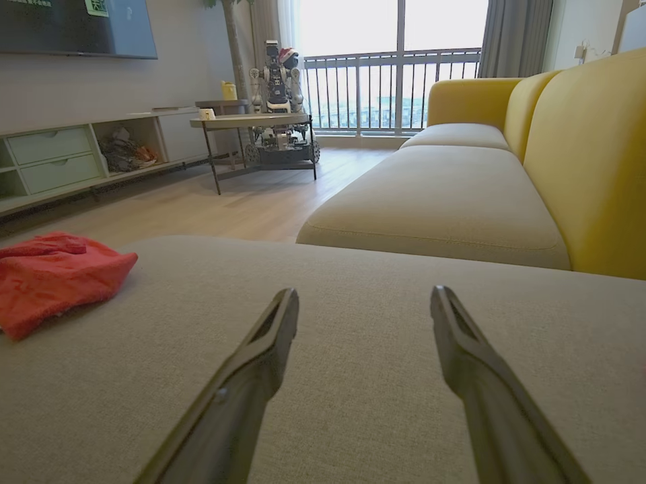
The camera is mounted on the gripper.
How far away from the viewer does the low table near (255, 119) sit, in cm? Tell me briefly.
The low table near (255, 119) has a depth from the camera of 215.9 cm.
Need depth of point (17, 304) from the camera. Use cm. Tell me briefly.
Looking through the camera, point (17, 304) is about 36.6 cm away.
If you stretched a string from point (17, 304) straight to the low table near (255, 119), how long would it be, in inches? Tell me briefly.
The distance from point (17, 304) to the low table near (255, 119) is 77.5 in.
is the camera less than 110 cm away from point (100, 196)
no
